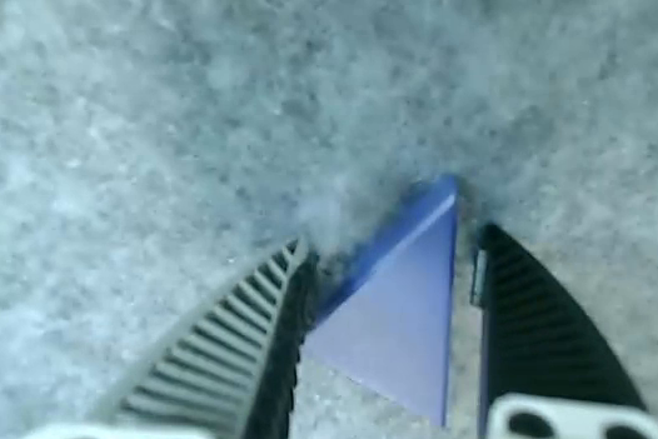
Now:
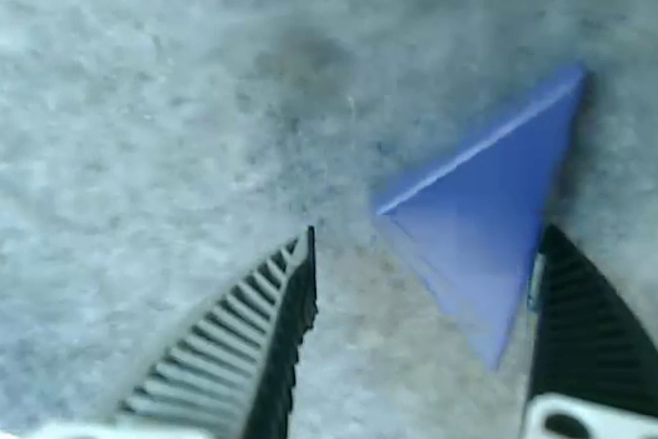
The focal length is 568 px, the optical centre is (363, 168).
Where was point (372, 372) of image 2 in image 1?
out of view
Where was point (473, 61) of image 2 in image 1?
[548, 182]
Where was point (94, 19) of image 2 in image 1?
[168, 182]
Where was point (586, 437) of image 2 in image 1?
on the gripper
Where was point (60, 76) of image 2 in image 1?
[128, 237]
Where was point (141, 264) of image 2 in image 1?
hidden
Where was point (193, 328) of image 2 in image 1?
on the gripper
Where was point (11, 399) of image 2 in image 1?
out of view
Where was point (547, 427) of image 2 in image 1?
on the gripper
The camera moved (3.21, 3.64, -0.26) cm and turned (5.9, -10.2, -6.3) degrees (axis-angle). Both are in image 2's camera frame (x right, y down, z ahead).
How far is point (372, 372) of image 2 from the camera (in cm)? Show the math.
In image 1: out of view, so can't triangulate
Depth ~ 12.9 cm
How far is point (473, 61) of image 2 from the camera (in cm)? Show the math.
In image 1: (548, 182)
Lens distortion: small
With the camera's turn undone = (548, 182) rotated by (-5.9, 10.2, 6.3) degrees = (664, 272)
Disparity in y = 272 - 61 = 211 px
Pixels from centre = 272 - 168 = 104 px
Depth = (focal length * move down - pixels from centre * move ahead) / disparity = (568 * 3.64 - 104 * (-0.26)) / 211 = (2067.52 - (-27.04)) / 211 = 2094.56 / 211 = 9.9 cm
